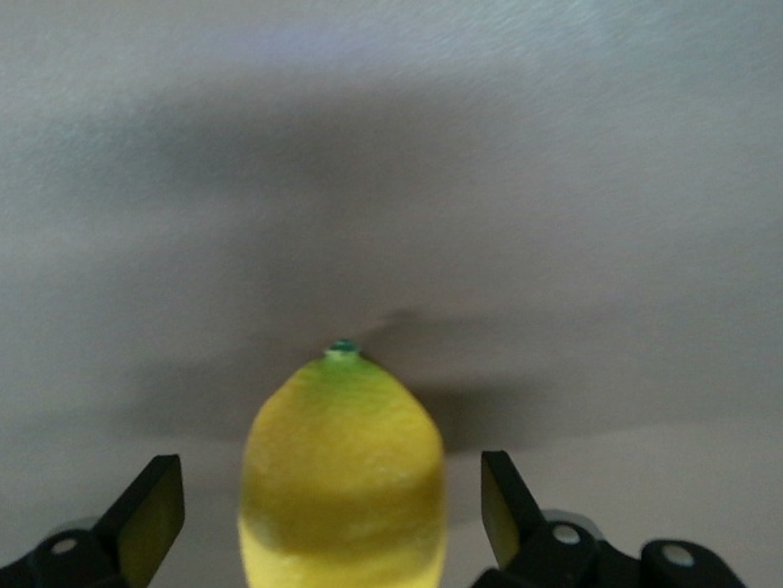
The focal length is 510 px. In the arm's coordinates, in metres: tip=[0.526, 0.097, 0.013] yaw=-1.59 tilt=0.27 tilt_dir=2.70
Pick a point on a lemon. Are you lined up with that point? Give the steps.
Lemon: at (344, 475)
Where the gripper would land: (333, 459)
Gap right in the image ≈ 0.008 m
Gap up in the image ≈ 0.019 m (as if seen from straight overhead; perspective puts the point's pixel below the landing spot)
Image right, in the arm's axes = (cos(yaw), sin(yaw)) = (cos(-1.59), sin(-1.59)) = (-0.019, -1.000)
Image up, in the arm's axes = (-sin(yaw), cos(yaw)) = (1.000, -0.019)
Move = gap right * image right + gap up * image up = 0.008 * (-0.019, -1.000) + 0.019 * (1.000, -0.019) = (0.019, -0.008) m
New position = tip + move = (0.526, 0.097) + (0.019, -0.008) = (0.545, 0.089) m
Distance to move = sqrt(0.019^2 + (-0.008)^2) = 0.021 m
Lined up (within 0.02 m)? 0.021 >= 0.02, so no
